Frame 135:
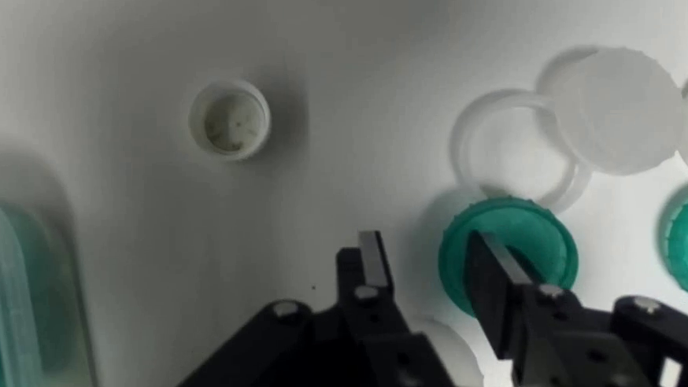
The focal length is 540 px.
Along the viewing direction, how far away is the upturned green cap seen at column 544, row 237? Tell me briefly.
Depth: 17.5 centimeters.
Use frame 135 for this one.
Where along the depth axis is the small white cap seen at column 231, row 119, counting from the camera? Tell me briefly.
18.5 centimeters.
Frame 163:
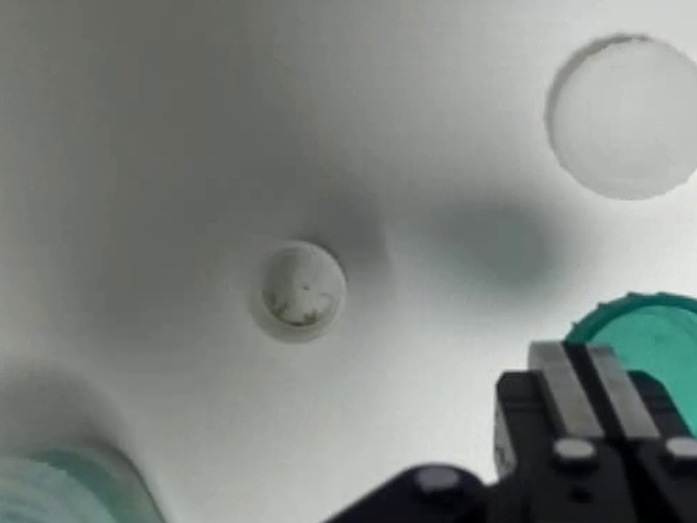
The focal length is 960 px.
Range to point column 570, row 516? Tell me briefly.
About 10.5 centimeters from the camera.
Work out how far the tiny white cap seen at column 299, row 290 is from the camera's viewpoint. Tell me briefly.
About 25.9 centimeters from the camera.
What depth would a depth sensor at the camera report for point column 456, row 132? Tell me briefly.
Roughly 25.0 centimeters from the viewpoint.
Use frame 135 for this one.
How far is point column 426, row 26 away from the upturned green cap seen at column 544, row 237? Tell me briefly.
Best guess: 8.1 centimeters.
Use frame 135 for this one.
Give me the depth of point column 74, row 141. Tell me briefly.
Depth: 18.6 centimeters.
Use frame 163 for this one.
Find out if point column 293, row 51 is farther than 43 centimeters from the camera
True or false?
false
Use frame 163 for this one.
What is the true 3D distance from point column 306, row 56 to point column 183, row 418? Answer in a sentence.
I'd say 10.4 centimeters.
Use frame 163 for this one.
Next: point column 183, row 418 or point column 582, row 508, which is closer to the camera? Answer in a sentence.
It looks like point column 582, row 508 is nearer.
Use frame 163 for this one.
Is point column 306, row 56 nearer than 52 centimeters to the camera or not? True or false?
true
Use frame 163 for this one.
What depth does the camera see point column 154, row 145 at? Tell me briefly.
26.0 centimeters from the camera.
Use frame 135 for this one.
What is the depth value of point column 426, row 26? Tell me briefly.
Somewhere near 18.7 centimeters.
